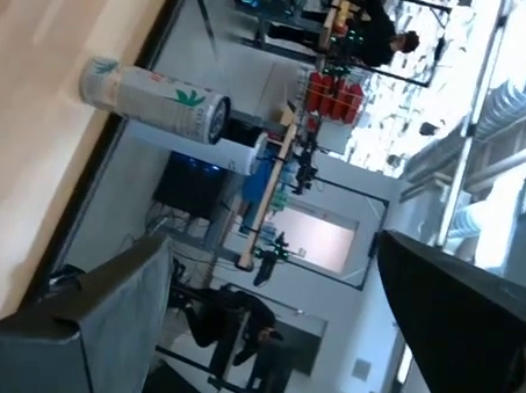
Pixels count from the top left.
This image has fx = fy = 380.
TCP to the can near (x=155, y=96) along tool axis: 29.9cm.
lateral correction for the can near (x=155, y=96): Left: 10.0cm.
